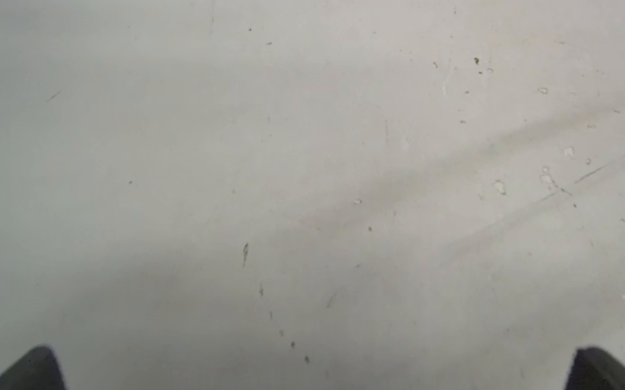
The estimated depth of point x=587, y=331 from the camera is 0.168 m.
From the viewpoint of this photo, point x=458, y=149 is 0.202 m away.
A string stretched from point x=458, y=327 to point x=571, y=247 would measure 0.050 m.
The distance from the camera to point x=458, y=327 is 0.170 m.
